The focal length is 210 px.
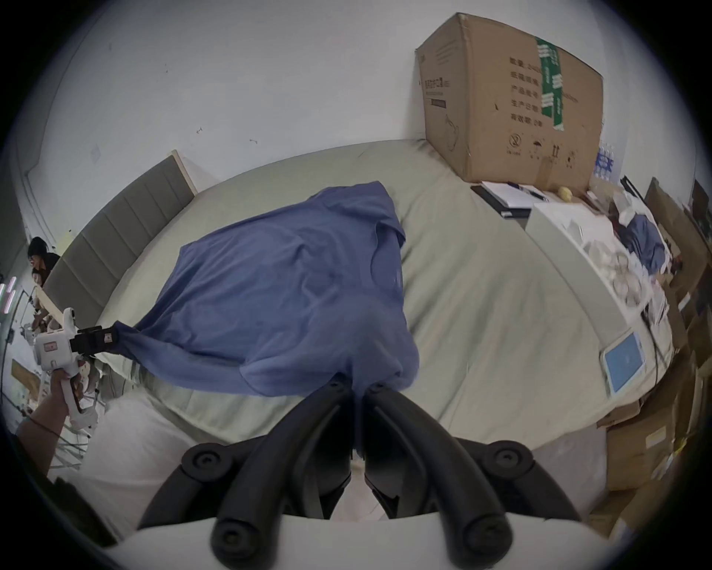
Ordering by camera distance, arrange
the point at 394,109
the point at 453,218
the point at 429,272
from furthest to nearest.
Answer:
the point at 394,109 → the point at 453,218 → the point at 429,272

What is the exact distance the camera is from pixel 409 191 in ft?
1.583

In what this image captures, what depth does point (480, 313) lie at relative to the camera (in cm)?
24.2

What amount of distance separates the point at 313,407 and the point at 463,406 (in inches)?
7.32

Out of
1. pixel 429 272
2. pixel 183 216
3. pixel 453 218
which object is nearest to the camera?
pixel 429 272

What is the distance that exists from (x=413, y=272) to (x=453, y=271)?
0.062m

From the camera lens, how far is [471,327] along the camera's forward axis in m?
0.233

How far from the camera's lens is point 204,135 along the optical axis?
87.9cm

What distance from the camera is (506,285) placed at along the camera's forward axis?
0.854ft

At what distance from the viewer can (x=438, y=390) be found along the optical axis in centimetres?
19.6

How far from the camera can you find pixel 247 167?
108.4 centimetres

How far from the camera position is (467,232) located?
34.8cm

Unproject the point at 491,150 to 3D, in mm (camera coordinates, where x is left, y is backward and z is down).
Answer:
(-375, -428, -374)

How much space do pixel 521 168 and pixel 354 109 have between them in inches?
33.10

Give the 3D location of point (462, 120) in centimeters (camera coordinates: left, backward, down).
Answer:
(-31.5, -44.6, -48.7)

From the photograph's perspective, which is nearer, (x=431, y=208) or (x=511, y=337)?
(x=511, y=337)

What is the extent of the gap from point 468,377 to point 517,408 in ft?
0.237

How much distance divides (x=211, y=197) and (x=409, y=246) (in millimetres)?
1170

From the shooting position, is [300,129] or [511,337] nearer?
[511,337]

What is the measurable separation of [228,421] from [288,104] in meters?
1.296

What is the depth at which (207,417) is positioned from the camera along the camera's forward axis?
21.0 cm

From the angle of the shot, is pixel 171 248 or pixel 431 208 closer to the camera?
pixel 431 208

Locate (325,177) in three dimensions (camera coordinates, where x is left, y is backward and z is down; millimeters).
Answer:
(105, -652, -365)
